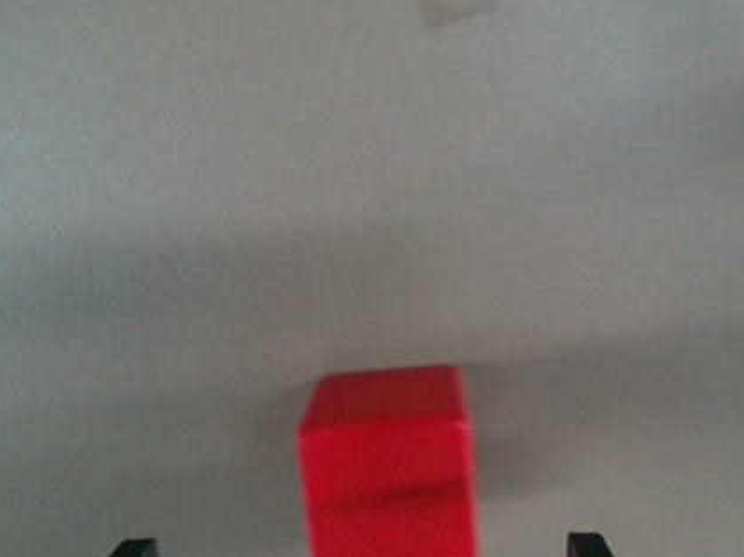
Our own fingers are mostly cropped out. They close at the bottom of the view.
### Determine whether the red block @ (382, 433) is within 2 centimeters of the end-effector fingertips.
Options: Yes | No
No

